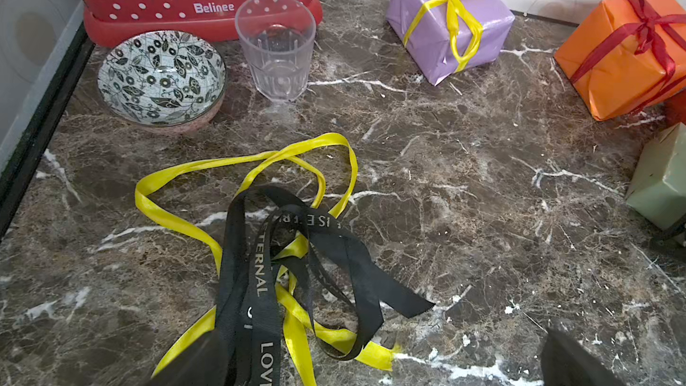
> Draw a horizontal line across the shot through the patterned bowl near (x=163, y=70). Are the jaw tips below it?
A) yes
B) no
A
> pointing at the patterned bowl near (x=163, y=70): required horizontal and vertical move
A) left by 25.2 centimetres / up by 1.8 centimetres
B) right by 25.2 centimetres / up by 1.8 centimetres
A
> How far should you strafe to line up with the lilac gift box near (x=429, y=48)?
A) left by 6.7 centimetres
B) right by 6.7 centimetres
B
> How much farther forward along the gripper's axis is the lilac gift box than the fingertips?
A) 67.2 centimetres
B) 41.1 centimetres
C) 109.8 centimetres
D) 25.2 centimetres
B
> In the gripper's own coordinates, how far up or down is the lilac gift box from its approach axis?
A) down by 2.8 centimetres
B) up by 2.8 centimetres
B
